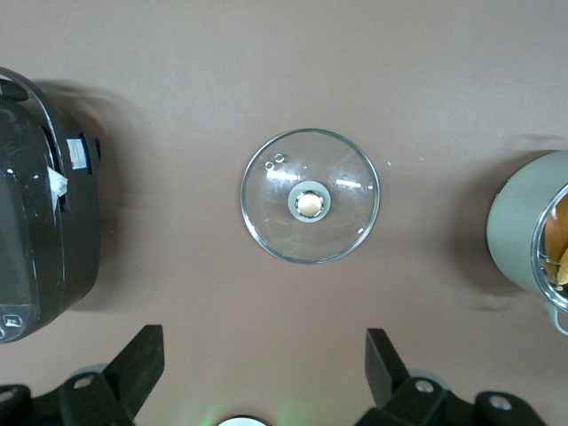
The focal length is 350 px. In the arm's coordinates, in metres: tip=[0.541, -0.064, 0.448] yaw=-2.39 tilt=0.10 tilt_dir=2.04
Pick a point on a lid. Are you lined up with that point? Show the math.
Lid: at (311, 188)
Where the gripper would land: (287, 207)
Gap right in the image ≈ 0.039 m
Gap up in the image ≈ 0.031 m
Image right, in the arm's axes = (cos(yaw), sin(yaw)) = (cos(-2.39), sin(-2.39)) = (-0.731, -0.683)
Image up, in the arm's axes = (-sin(yaw), cos(yaw)) = (0.683, -0.731)
Move = gap right × image right + gap up × image up = 0.039 × (-0.731, -0.683) + 0.031 × (0.683, -0.731) = (-0.007, -0.049) m
Goal = tip + move = (0.541, -0.064) + (-0.007, -0.049) = (0.534, -0.113) m
Distance to move = √((-0.007)² + (-0.049)²) = 0.049 m
Lined up (within 0.02 m)? 0.049 ≥ 0.02, so no
